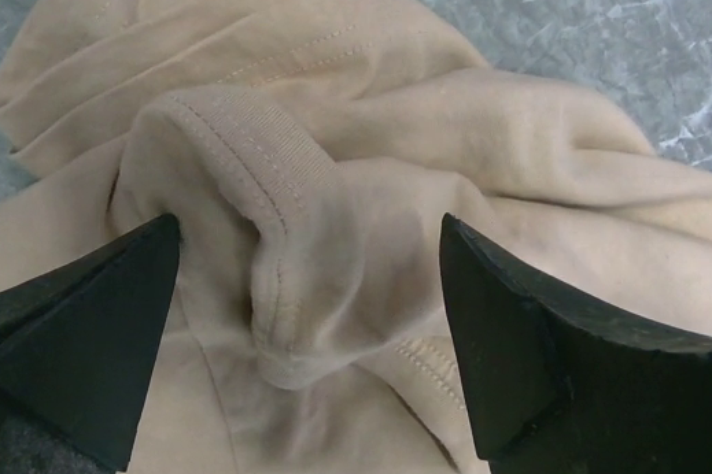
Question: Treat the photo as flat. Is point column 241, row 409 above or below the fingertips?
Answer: Below

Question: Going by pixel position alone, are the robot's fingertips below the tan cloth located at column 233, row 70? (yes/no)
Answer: Yes

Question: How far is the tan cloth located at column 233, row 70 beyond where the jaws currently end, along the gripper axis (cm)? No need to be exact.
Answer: 4

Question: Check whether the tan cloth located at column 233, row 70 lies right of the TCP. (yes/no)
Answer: No

